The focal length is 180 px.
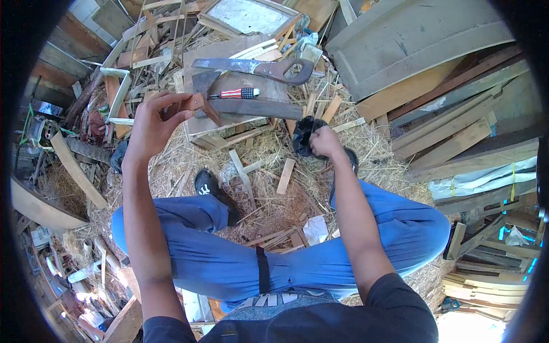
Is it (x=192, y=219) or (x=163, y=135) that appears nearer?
(x=163, y=135)

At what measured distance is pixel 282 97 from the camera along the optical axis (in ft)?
1.460

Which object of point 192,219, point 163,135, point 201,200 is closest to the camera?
point 163,135

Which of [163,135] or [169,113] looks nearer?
[163,135]

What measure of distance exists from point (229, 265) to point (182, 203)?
238mm

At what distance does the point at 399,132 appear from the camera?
28.72 inches

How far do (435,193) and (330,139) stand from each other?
866 mm

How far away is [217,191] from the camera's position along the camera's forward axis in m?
0.679

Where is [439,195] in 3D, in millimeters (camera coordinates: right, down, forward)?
(969, 118, 743)

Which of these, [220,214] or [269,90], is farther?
[220,214]

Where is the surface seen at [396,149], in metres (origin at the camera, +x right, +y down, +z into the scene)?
(0.544, -0.129, 0.698)

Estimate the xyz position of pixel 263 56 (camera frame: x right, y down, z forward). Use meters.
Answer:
(-0.052, -0.341, 0.415)

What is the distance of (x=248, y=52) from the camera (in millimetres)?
415

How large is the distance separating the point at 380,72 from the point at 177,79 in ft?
2.496

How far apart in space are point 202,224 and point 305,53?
85.1cm

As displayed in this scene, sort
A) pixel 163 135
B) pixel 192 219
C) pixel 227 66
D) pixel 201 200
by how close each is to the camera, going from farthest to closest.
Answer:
pixel 201 200 → pixel 192 219 → pixel 227 66 → pixel 163 135

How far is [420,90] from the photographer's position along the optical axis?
1.585 feet

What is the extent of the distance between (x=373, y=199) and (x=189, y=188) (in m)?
0.735

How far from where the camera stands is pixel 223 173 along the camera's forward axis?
711mm

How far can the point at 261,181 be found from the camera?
2.342ft

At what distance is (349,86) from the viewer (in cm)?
71.8

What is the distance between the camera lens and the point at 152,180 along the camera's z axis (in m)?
0.697

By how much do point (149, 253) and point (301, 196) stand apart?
0.624m
